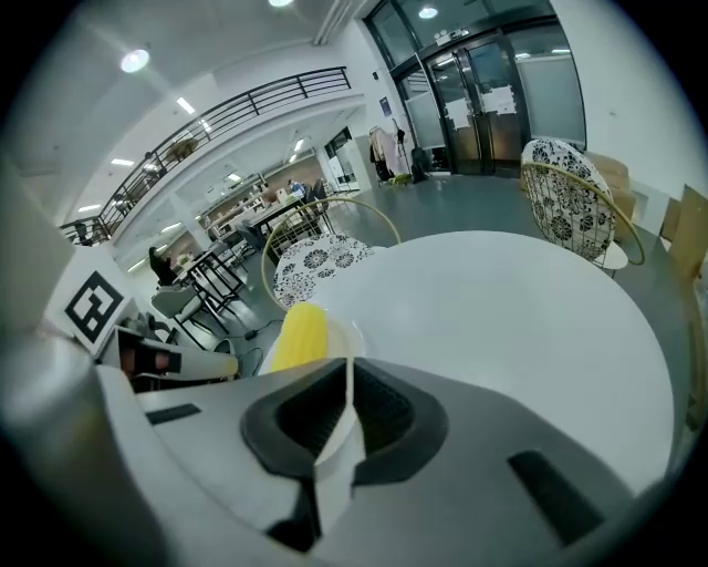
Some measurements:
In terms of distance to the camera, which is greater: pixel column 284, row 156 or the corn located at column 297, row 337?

Pixel column 284, row 156.

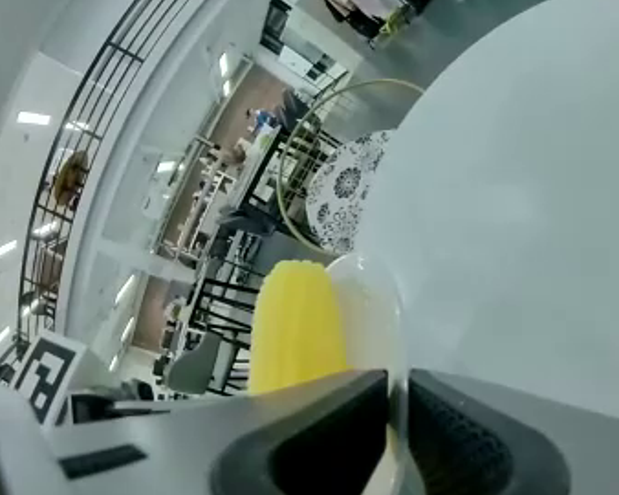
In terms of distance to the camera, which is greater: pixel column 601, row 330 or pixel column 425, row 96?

Pixel column 425, row 96.

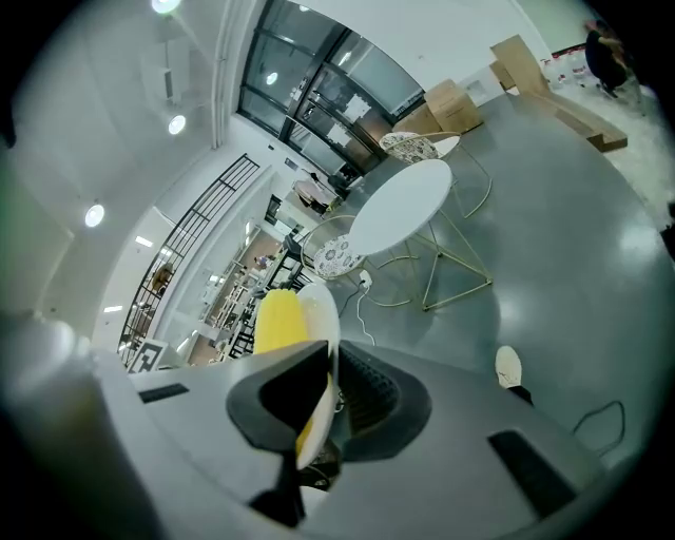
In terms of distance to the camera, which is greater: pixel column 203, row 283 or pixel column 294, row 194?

Pixel column 294, row 194.

